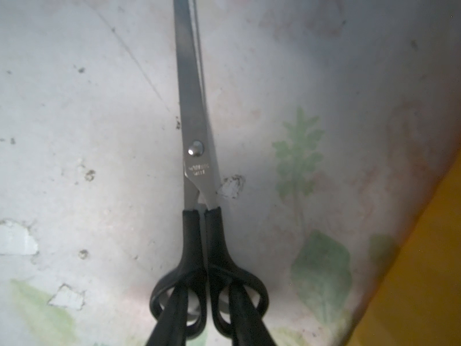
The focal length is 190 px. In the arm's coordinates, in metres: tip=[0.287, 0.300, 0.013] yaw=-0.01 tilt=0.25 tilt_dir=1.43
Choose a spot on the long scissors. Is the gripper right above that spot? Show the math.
Long scissors: pixel (228, 279)
Where the gripper would land: (204, 289)
Offset right in the image ≈ 0.010 m
Offset up in the image ≈ 0.010 m
Image right, in the arm's axes = (cos(yaw), sin(yaw)) = (cos(-0.01), sin(-0.01)) = (1.000, -0.010)
Image up, in the arm's axes = (-sin(yaw), cos(yaw)) = (0.010, 1.000)
Move = offset right × image right + offset up × image up = 0.010 × (1.000, -0.010) + 0.010 × (0.010, 1.000) = (0.010, 0.010) m
New position = tip + move = (0.287, 0.300) + (0.010, 0.010) = (0.297, 0.310) m
Distance to move = √(0.010² + 0.010²) = 0.014 m
Lined up (within 0.02 m)? 0.014 < 0.02, so yes
